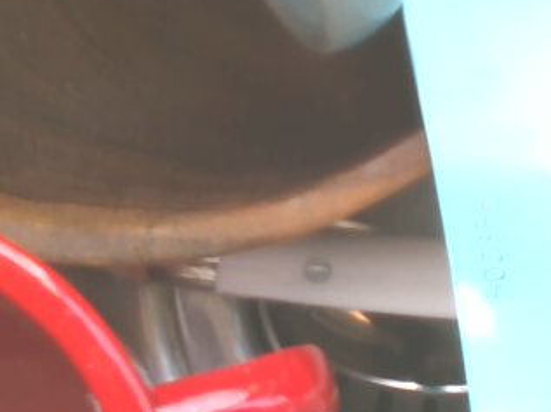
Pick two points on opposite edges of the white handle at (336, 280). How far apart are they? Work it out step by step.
Real span: about 1.4 cm
Edges: (334, 306), (341, 237)
Apparent span = sqrt((341 - 334)^2 + (306 - 237)^2) = 69 px
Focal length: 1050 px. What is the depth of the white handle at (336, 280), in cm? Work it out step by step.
Distance from the camera = focal length * real span / apparent span = 1050 * 1.4 / 69 = 21.3 cm
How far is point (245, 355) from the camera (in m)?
0.214
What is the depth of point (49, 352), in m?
0.213
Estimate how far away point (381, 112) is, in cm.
21.3
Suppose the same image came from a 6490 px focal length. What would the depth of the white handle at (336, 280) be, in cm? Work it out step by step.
Distance from the camera = focal length * real span / apparent span = 6490 * 1.4 / 69 = 131.7 cm
